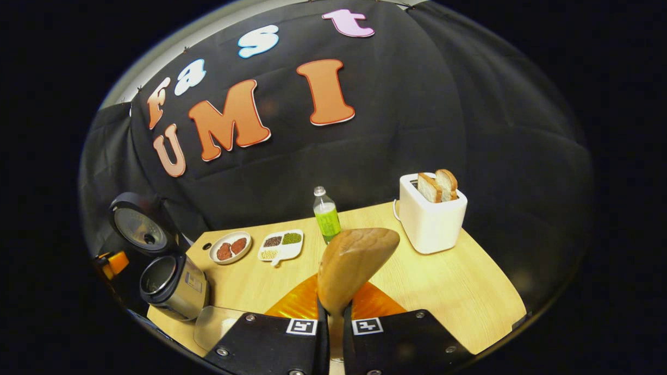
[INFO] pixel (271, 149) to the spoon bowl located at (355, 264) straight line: 0.632 m
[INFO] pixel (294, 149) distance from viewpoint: 0.623 m
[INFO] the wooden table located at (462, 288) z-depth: 0.224 m
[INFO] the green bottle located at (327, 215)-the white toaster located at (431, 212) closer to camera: The white toaster
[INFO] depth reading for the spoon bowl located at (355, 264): 0.077 m
